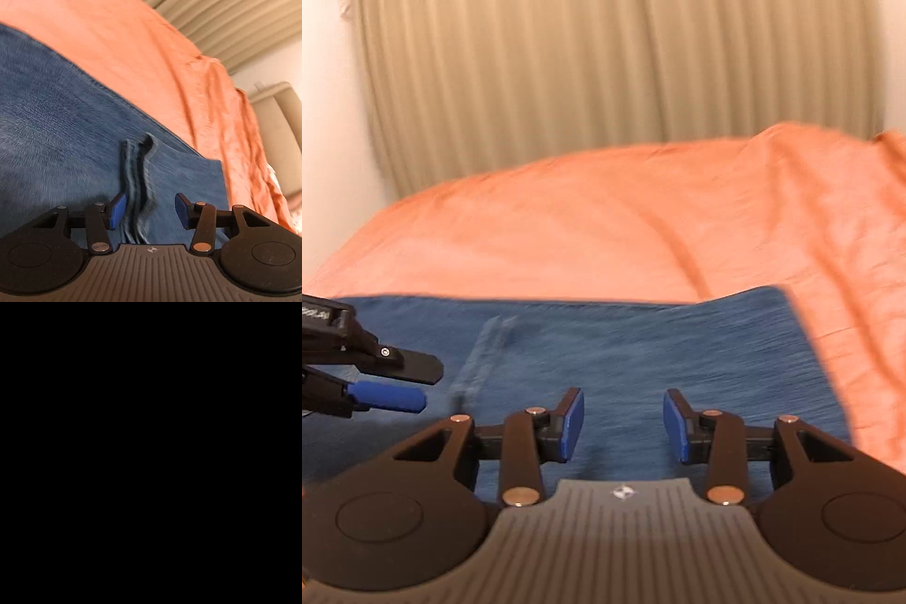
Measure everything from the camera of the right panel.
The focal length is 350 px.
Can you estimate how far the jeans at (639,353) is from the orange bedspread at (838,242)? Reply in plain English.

About 29.6 cm apart.

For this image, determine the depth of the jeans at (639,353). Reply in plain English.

Around 26.1 cm.

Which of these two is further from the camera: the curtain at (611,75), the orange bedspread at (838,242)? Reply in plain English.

the curtain

